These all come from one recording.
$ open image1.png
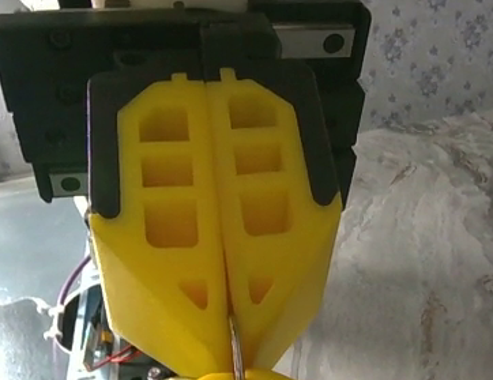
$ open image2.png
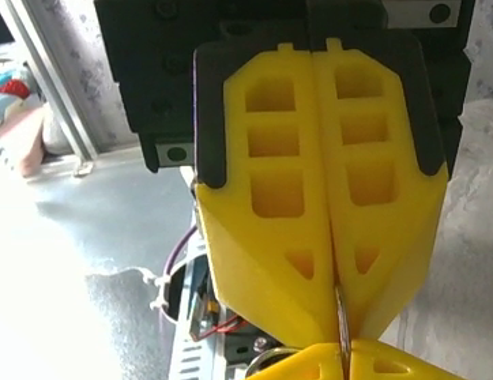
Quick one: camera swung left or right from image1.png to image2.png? left
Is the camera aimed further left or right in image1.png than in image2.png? right
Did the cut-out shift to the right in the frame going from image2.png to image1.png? no
